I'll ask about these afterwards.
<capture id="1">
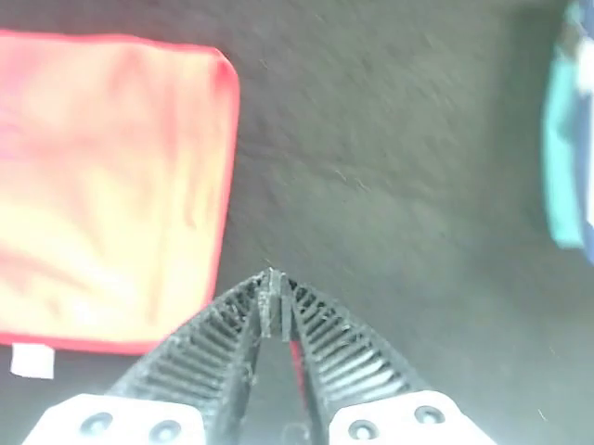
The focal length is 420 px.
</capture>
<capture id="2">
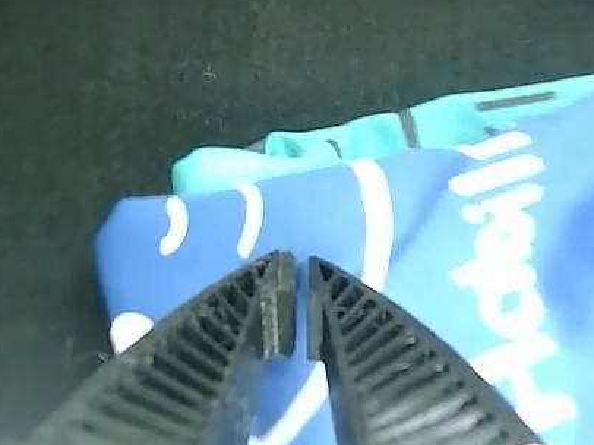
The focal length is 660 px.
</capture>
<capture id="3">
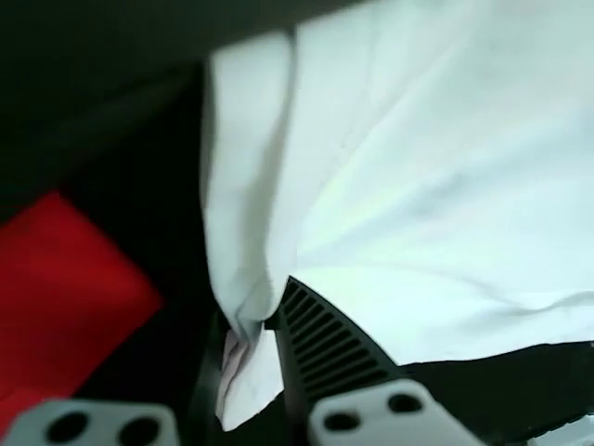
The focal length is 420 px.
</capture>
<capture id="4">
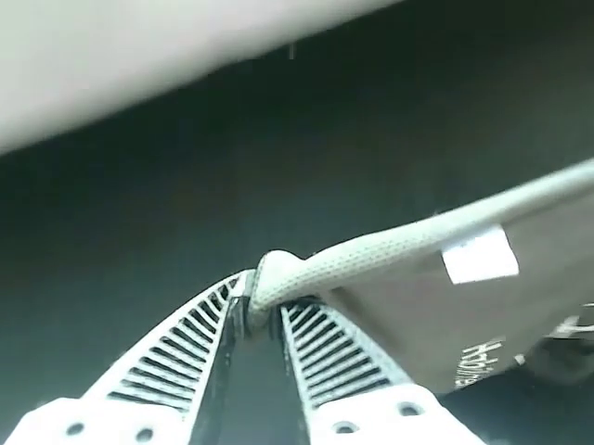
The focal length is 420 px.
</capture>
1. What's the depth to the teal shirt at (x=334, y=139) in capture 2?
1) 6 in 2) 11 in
1) 6 in
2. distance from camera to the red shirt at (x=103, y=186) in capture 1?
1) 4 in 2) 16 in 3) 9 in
3) 9 in
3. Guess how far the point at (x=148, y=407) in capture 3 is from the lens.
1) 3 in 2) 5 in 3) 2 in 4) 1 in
1) 3 in
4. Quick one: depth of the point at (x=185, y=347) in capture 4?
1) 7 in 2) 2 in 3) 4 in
3) 4 in
